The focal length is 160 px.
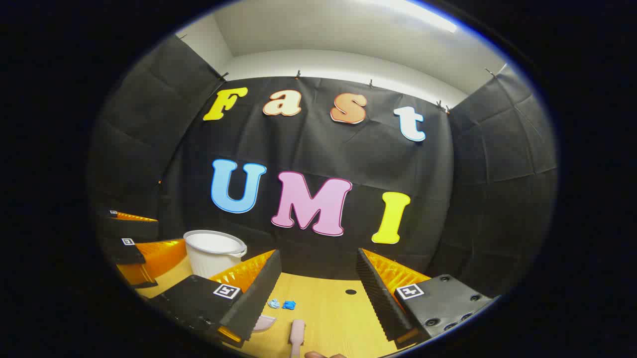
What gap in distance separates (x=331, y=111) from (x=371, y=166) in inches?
16.69

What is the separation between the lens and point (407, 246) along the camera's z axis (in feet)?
2.242

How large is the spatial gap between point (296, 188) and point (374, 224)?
16.58 inches

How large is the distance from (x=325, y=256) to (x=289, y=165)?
0.526 metres

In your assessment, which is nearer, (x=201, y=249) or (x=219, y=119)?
(x=201, y=249)

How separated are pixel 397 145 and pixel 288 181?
0.623 m

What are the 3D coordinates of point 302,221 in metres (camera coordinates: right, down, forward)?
(-0.076, 0.197, 0.704)

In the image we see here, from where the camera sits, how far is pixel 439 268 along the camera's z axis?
0.570 metres

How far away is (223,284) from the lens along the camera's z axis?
6.2 centimetres

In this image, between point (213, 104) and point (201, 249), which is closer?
point (201, 249)

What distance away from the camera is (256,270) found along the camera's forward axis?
9.6cm

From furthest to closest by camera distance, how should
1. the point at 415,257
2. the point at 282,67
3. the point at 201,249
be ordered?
the point at 282,67
the point at 415,257
the point at 201,249

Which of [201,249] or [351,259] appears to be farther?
[351,259]

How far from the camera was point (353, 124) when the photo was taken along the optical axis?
80.8 centimetres

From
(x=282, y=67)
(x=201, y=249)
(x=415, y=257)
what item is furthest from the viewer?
(x=282, y=67)

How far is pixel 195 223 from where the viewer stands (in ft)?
2.224

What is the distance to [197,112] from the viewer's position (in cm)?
72.9

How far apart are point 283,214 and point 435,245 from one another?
0.871 m

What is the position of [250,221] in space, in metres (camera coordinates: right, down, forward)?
(-0.337, 0.214, 0.705)

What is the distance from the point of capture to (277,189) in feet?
2.397

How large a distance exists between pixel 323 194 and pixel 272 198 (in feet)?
0.795

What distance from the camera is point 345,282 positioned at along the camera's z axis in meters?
0.659

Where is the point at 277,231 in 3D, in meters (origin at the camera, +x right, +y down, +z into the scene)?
(-0.199, 0.263, 0.701)
